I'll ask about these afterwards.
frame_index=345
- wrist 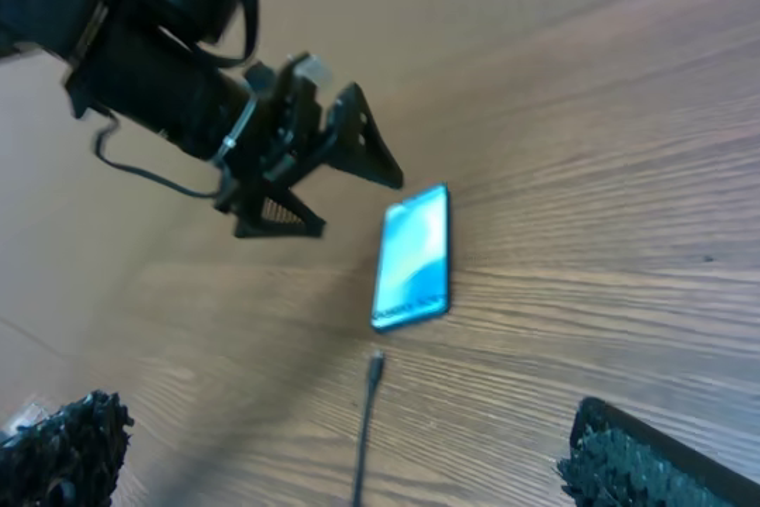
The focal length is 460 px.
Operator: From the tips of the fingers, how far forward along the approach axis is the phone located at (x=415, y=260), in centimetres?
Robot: 30.6 cm
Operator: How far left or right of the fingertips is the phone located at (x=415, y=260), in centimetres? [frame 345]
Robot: right 5.6 cm
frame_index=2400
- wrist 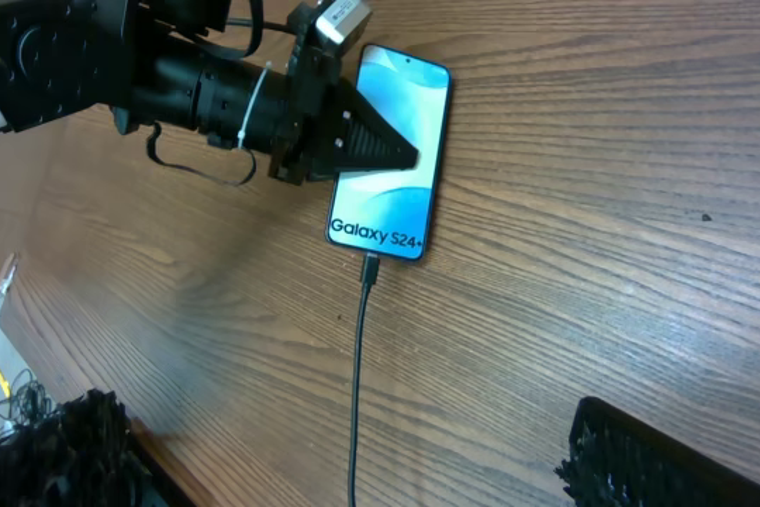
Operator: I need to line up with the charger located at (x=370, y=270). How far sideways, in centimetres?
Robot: right 1.3 cm
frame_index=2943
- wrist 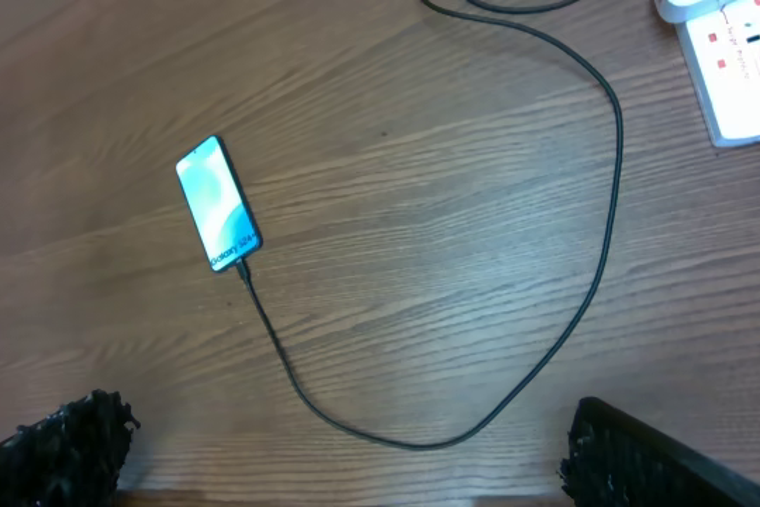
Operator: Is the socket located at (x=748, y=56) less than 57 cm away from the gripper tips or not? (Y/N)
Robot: Y
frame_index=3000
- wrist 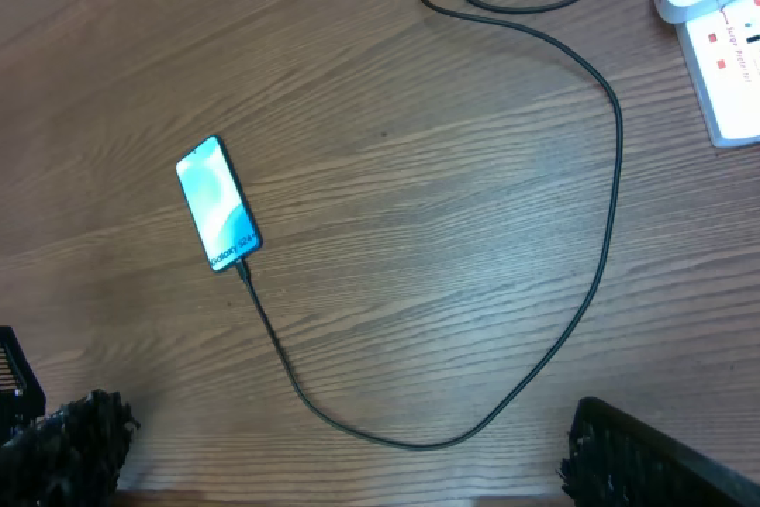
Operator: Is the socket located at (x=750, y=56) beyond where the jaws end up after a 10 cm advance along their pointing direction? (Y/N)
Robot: Y
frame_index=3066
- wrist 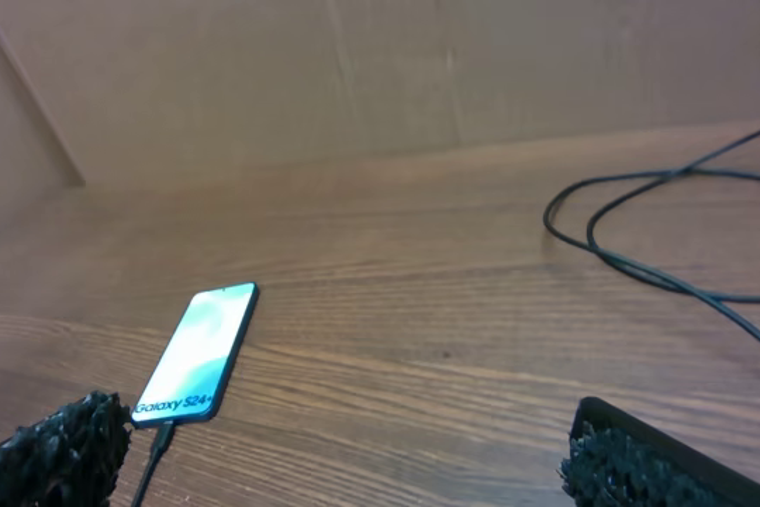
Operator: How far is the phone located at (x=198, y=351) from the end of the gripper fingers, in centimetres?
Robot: 34.3 cm
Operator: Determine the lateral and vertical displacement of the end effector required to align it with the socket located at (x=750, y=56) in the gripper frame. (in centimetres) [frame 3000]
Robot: right 29.2 cm; up 6.3 cm
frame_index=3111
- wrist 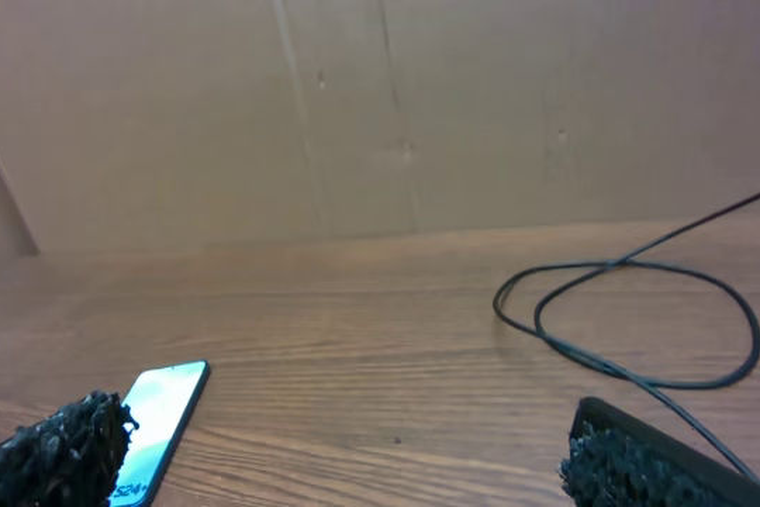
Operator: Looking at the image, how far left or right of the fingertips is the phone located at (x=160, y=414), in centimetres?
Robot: left 16.9 cm
